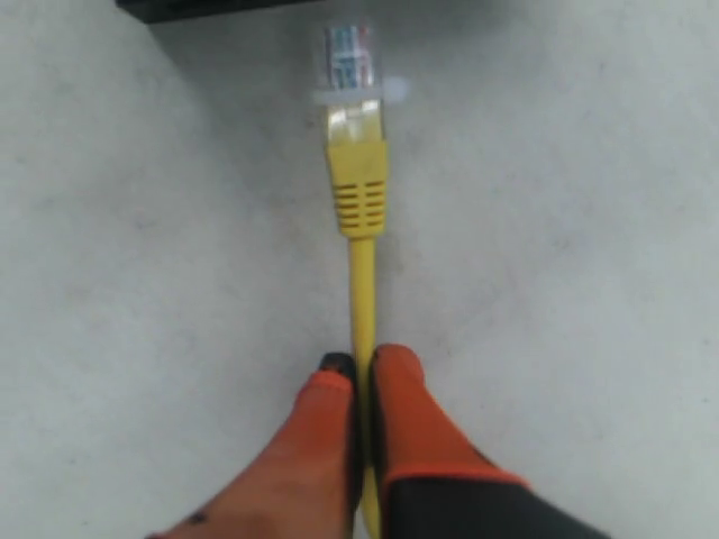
Estimate the camera's range to the point at (557,166).
A: 9 cm B: 14 cm
Answer: B
Distance between the point at (698,305) and the point at (252,243) please
A: 13 cm B: 25 cm C: 50 cm
Answer: A
what depth is the point at (698,305) at
A: 16 cm B: 27 cm
Answer: A
how far apart the point at (179,338) and the point at (692,148)
A: 10 cm B: 14 cm C: 7 cm
Answer: B
Along the viewing direction, how far away is the point at (560,519)?
A: 3 cm B: 6 cm C: 12 cm D: 2 cm
Answer: B
How far into the scene is the point at (252,243), counting from the camera?
A: 7 cm B: 13 cm C: 24 cm
Answer: B
camera distance: the point at (346,158) less than the point at (179,338)?
A: No B: Yes
Answer: B
Distance of the point at (692,148) from the lens?
A: 22 cm B: 34 cm C: 15 cm D: 51 cm
Answer: C
